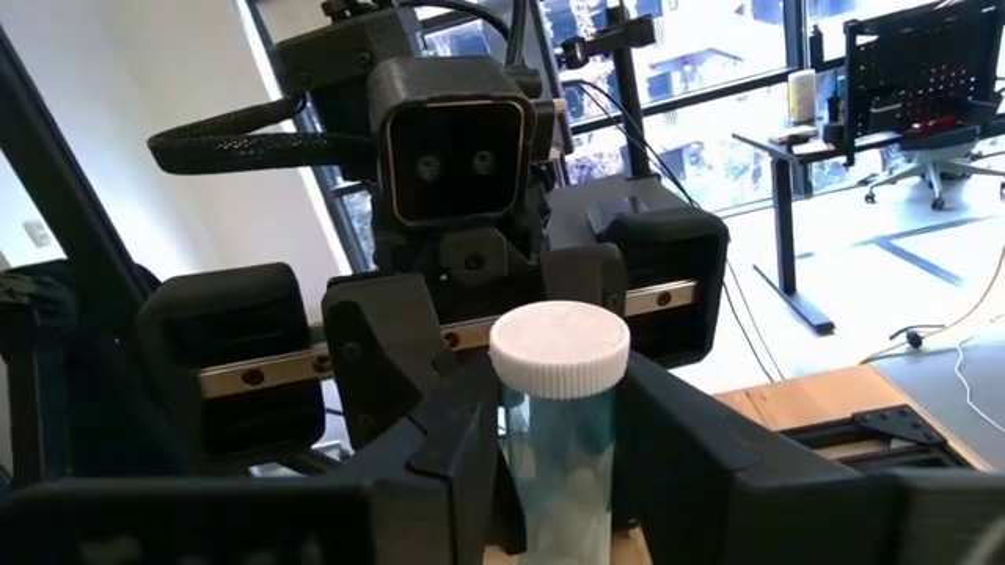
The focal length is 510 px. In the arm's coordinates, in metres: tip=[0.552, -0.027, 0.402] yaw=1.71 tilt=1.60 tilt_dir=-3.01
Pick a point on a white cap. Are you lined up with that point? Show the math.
White cap: at (559, 342)
Where the gripper would land if it went straight down: (561, 369)
Error right in the picture ≈ 0.001 m
Error up in the picture ≈ -0.012 m (measured in the arm's xy plane; from this camera angle, the point appears above the landing spot)
Picture right, in the arm's axes = (cos(yaw), sin(yaw)) = (cos(1.71), sin(1.71)) = (-0.139, 0.990)
Picture up, in the arm's axes = (-sin(yaw), cos(yaw)) = (-0.990, -0.139)
Move = error right × picture right + error up × picture up = 0.001 × (-0.139, 0.990) + (-0.012) × (-0.990, -0.139) = (0.012, 0.003) m
New position = tip + move = (0.552, -0.027) + (0.012, 0.003) = (0.564, -0.024) m
Distance to move = √(0.012² + 0.003²) = 0.012 m
Lined up (within 0.02 m)? 0.012 < 0.02, so yes
